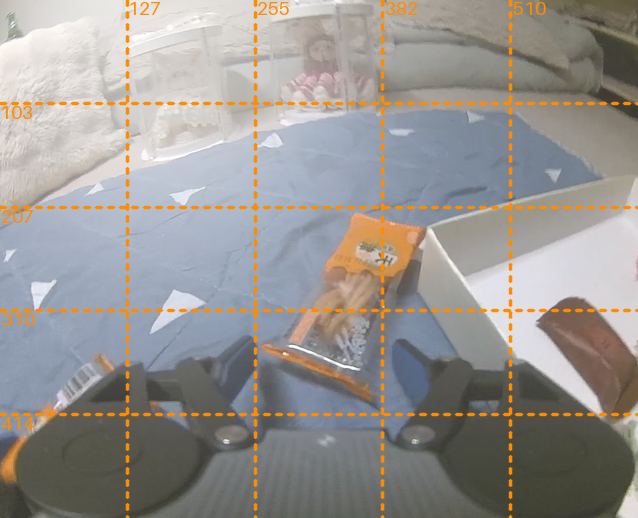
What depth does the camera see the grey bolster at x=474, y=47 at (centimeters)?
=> around 68.3 centimetres
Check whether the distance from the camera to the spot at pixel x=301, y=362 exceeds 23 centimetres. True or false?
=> false
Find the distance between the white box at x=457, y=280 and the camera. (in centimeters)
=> around 14.0 centimetres
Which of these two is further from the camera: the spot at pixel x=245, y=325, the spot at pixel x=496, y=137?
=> the spot at pixel x=496, y=137
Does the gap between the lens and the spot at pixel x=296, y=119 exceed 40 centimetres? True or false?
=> true
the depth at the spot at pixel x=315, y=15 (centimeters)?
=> around 38.1 centimetres
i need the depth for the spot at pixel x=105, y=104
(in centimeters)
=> around 48.3 centimetres
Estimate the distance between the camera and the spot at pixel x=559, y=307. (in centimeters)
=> around 15.9 centimetres
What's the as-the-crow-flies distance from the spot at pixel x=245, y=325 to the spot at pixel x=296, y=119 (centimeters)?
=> around 44.0 centimetres
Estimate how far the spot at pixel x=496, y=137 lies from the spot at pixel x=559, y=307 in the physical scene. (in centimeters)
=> around 32.1 centimetres
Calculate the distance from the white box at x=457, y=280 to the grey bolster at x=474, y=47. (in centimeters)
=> around 91.8 centimetres
